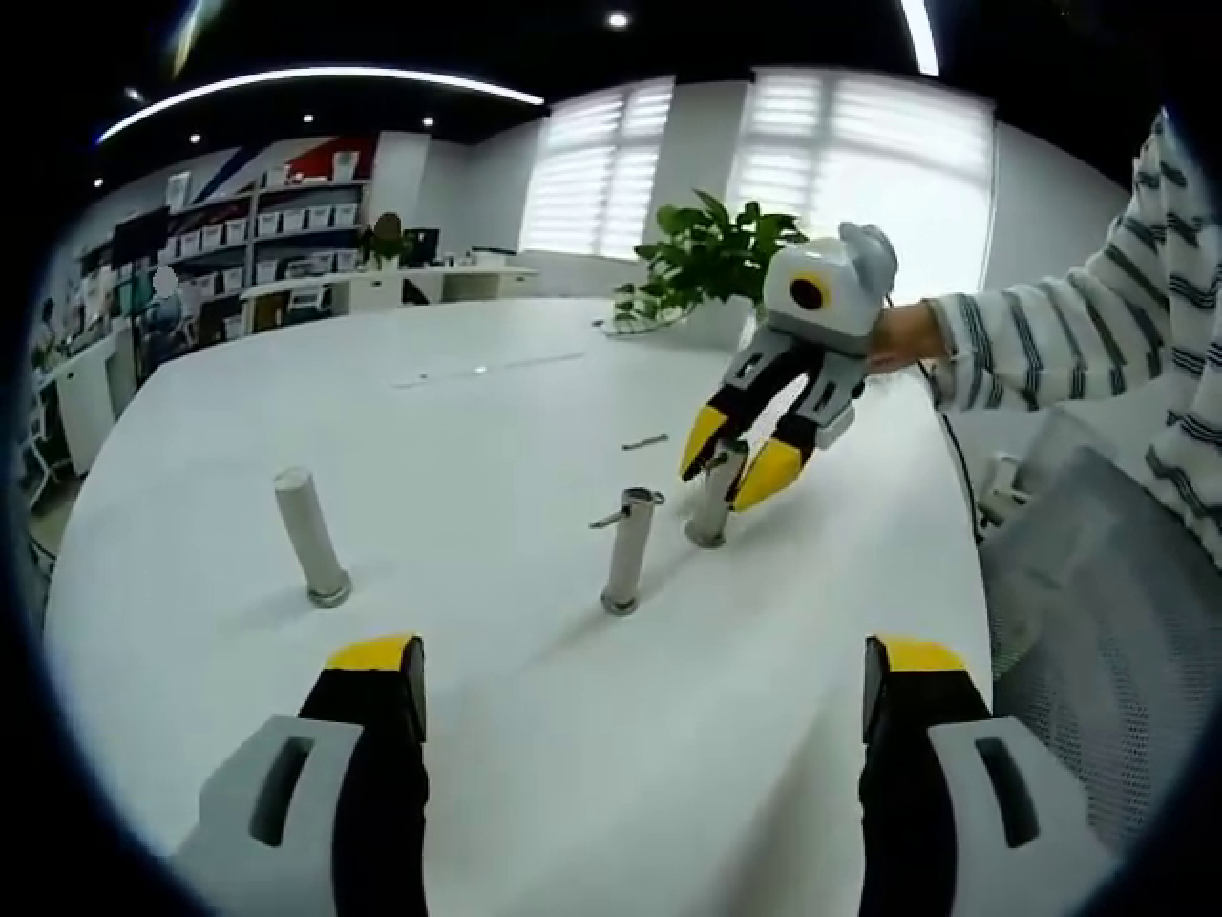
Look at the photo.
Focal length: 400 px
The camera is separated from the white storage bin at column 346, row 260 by 3.38 metres.
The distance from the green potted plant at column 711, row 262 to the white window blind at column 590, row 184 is 3.10 metres.
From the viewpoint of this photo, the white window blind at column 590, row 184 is 2.98 metres away.
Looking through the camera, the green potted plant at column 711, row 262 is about 0.77 metres away.
